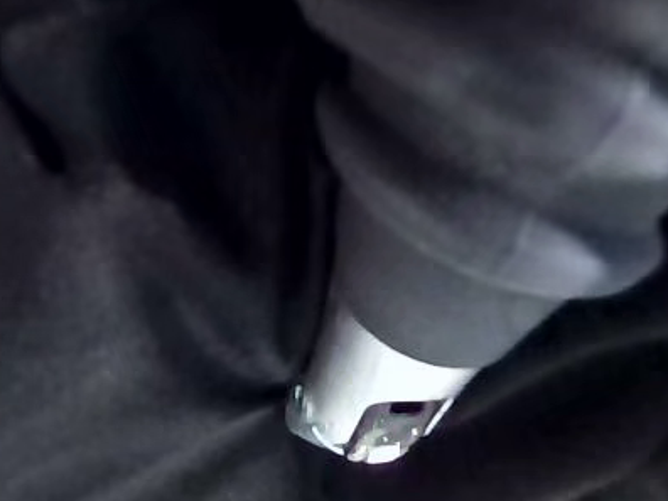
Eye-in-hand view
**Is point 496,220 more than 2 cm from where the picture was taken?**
Yep

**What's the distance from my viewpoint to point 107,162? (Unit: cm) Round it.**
Depth: 7 cm.

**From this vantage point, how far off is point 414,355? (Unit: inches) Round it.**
Approximately 3 in.

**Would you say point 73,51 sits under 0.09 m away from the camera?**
Yep

